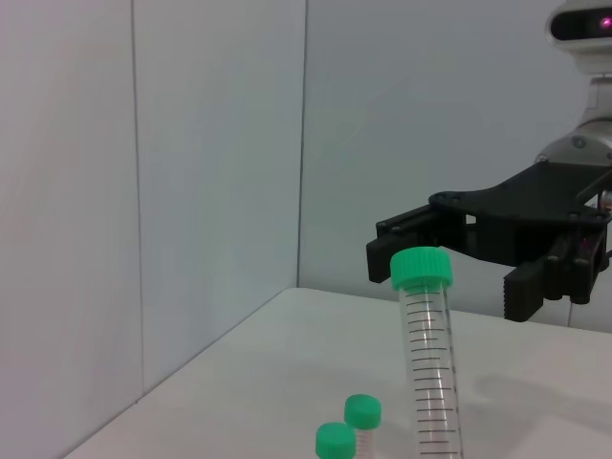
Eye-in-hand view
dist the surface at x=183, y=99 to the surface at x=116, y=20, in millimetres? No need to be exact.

approx. 113 mm

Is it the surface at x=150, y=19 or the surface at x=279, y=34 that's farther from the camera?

the surface at x=279, y=34

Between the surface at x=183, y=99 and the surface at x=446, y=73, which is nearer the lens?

the surface at x=183, y=99

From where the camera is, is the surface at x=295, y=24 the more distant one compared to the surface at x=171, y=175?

yes

